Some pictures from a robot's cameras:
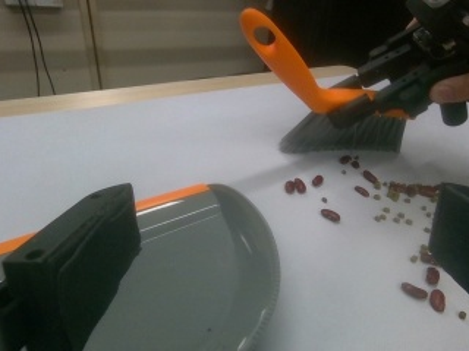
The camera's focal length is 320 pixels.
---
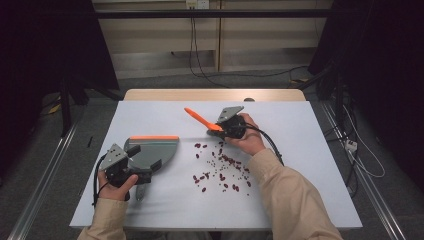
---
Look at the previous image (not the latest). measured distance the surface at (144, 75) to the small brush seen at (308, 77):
55.6 in
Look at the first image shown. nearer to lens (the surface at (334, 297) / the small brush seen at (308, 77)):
the surface at (334, 297)
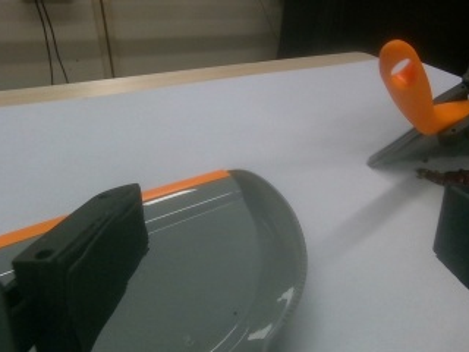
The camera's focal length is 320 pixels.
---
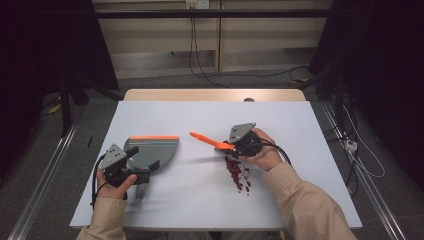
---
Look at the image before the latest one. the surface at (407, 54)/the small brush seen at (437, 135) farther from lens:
the small brush seen at (437, 135)
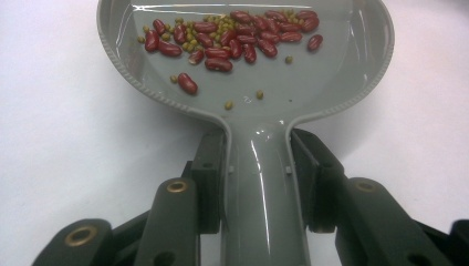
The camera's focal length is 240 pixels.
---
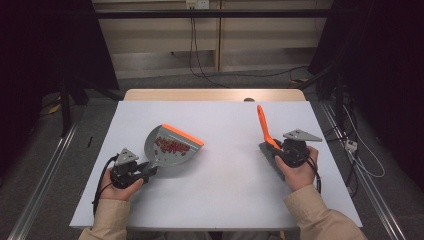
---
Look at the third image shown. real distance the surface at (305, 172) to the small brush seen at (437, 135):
4.5 in
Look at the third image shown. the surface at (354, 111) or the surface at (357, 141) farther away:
the surface at (354, 111)
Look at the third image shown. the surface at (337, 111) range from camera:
15.2 in
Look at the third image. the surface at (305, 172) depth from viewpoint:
11.1 in
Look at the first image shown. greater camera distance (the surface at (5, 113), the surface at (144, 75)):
the surface at (144, 75)
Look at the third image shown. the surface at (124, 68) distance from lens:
57.3 in
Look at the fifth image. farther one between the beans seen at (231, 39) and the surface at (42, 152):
the beans seen at (231, 39)
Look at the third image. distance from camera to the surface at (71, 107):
13.6 in
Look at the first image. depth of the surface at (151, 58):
59.1 in
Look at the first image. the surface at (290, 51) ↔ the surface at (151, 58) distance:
55.3 in
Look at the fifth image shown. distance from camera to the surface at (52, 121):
5.9 in
